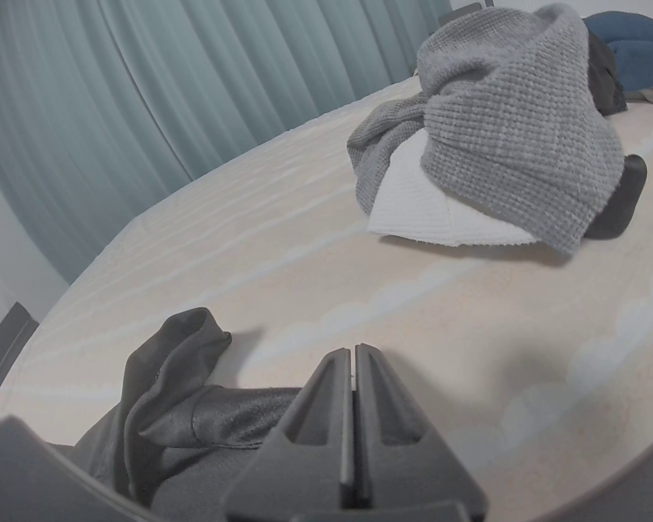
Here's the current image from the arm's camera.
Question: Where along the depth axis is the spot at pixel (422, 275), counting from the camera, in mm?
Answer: It's roughly 124 mm from the lens.

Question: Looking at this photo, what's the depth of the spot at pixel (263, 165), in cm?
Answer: Roughly 53 cm.

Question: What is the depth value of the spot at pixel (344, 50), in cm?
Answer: About 93 cm.

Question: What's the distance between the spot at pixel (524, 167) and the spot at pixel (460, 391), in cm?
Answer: About 8 cm.

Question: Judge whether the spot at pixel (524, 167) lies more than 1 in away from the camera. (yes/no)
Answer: yes

